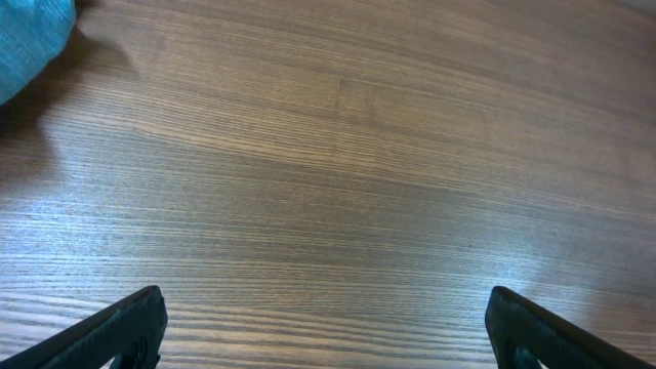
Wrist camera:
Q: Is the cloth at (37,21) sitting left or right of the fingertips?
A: Pretty sure it's left.
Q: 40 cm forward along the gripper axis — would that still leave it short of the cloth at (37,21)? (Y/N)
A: N.
